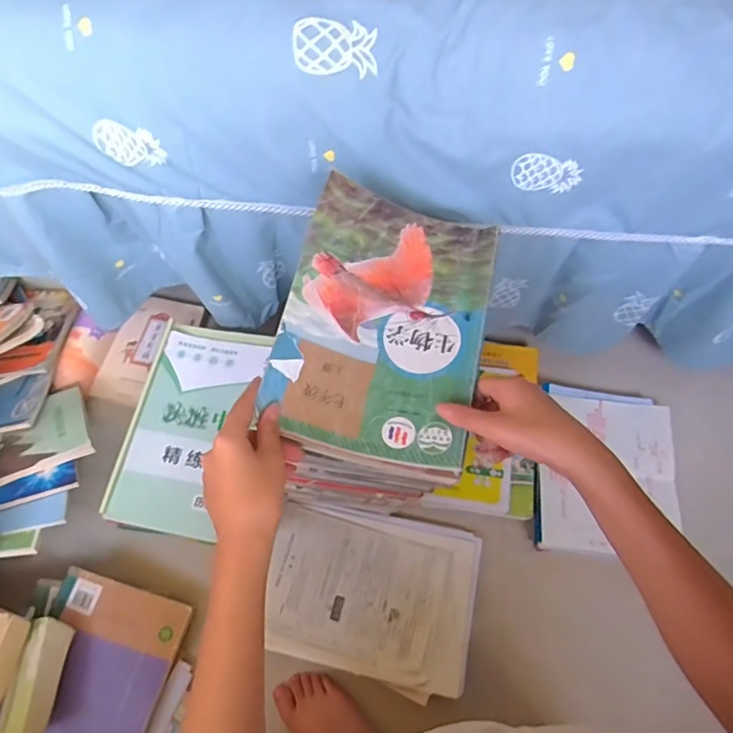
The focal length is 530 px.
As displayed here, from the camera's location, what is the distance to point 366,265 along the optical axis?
51.5 centimetres

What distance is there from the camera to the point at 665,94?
492mm

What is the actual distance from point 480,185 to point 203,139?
0.972 feet

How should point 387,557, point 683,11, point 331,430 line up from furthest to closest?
point 387,557, point 683,11, point 331,430

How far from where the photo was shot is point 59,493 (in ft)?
2.366

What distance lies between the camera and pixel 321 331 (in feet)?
1.558

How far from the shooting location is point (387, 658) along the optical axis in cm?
69.9

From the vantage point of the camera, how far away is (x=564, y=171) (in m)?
0.554

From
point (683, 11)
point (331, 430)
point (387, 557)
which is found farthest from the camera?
point (387, 557)

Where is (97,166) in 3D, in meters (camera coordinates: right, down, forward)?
(-0.295, -0.218, 0.577)

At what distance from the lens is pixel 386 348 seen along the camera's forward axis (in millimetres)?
491

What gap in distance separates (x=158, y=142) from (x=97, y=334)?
1.553ft

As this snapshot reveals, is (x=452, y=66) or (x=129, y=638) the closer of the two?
(x=452, y=66)

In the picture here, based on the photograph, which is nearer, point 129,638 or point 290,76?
point 290,76

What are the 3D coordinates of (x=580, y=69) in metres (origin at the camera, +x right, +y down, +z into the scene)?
(0.187, -0.259, 0.482)

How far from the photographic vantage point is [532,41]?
482 millimetres

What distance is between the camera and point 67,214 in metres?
0.652

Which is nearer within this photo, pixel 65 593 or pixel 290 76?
pixel 290 76

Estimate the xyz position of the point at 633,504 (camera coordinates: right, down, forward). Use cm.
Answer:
(19.1, 10.0, 37.9)

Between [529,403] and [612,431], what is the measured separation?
488 mm

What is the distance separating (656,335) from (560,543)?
0.366 metres

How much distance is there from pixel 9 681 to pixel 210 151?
0.682m

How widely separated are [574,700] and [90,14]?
98.2cm
